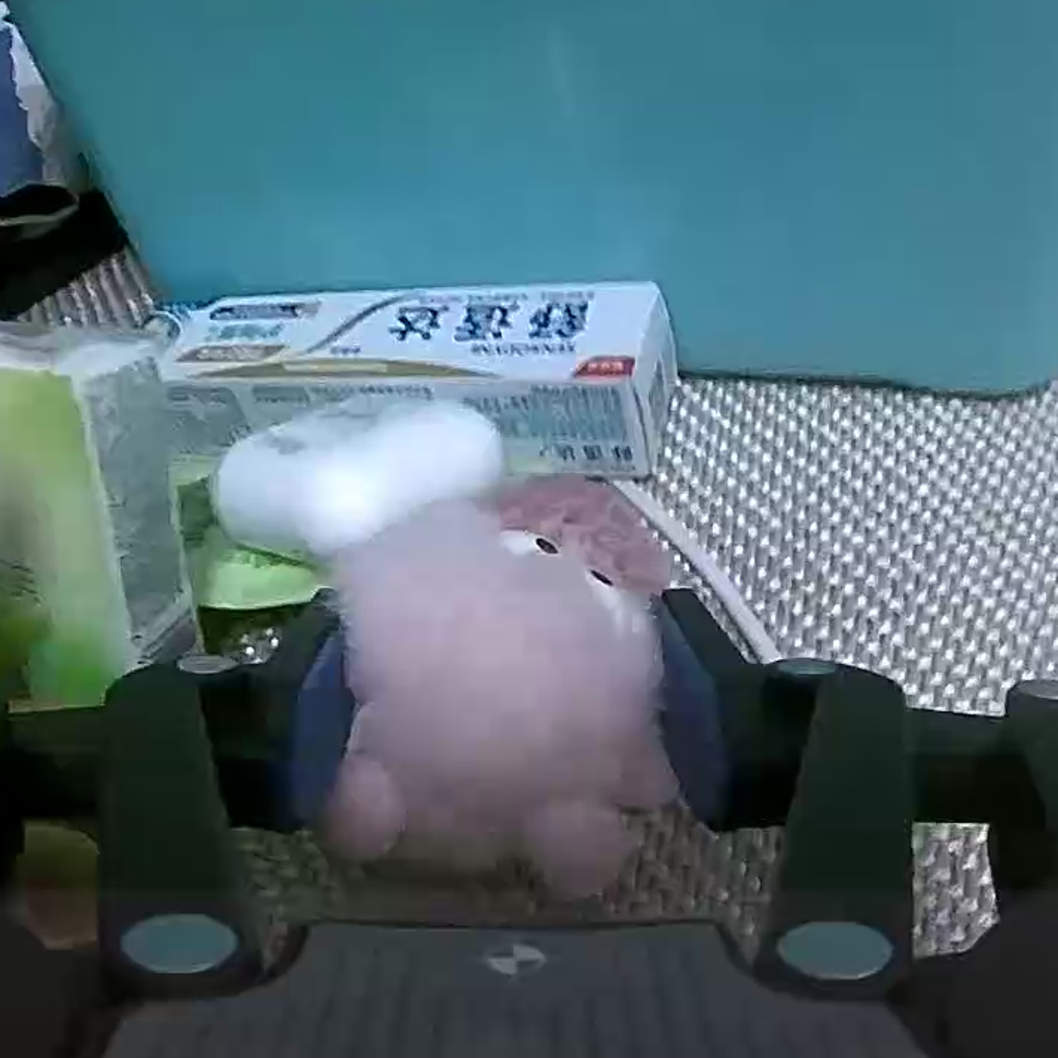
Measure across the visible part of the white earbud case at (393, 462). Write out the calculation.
True size ≈ 4.8 cm
Endpoints: (220, 522), (496, 427)
Size in the image = sqrt((496 - 220)^2 + (522 - 427)^2) = 292 px
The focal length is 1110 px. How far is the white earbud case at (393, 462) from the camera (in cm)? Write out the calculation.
Depth = focal length * true size / size in the image = 1110 * 4.8 / 292 = 18.2 cm
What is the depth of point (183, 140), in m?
0.219
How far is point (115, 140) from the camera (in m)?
0.225
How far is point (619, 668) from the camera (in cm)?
12.0
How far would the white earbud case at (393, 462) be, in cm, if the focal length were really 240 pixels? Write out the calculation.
Depth = focal length * true size / size in the image = 240 * 4.8 / 292 = 3.9 cm
